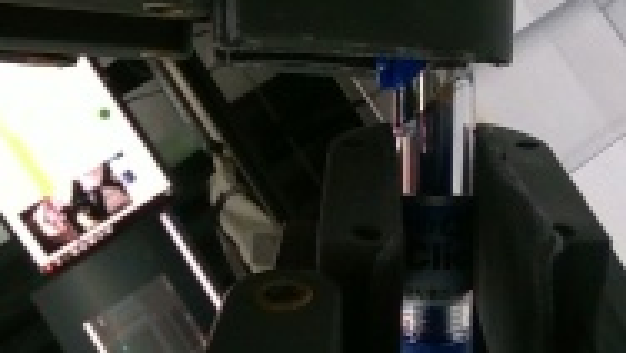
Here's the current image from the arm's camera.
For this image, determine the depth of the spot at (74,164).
About 1.51 m.

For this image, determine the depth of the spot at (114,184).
About 1.52 m.

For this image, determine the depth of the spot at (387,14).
About 0.08 m.

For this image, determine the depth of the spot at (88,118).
About 1.52 m.

